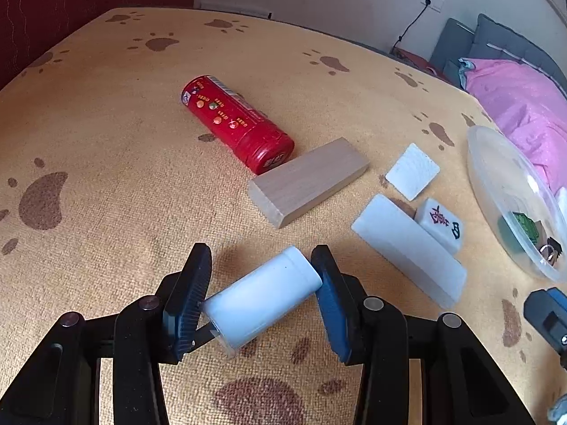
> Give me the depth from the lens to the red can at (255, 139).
162 millimeters
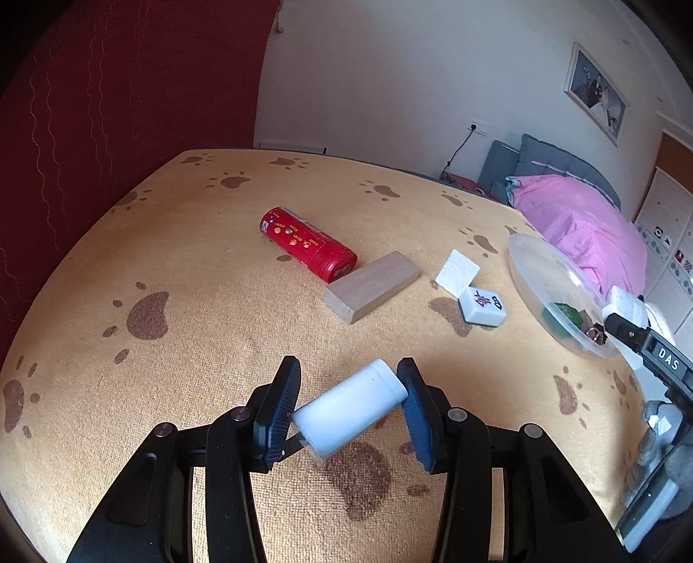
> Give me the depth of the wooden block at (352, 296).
186 millimeters
